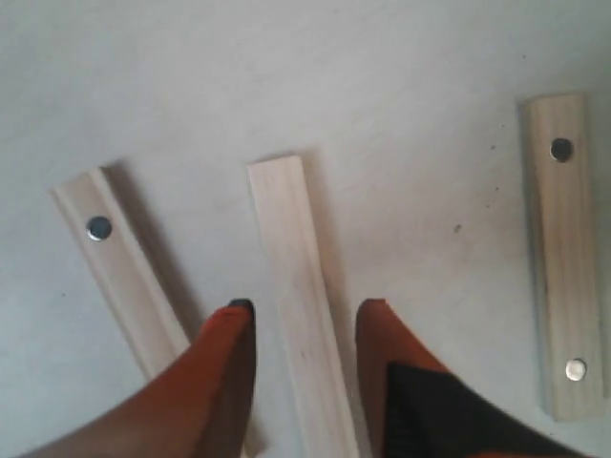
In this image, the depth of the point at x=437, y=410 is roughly 7.0 cm.
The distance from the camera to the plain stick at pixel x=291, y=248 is 15.5 cm.
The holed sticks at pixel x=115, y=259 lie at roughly 15.2 cm from the camera.
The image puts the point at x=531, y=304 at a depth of 16.3 cm.
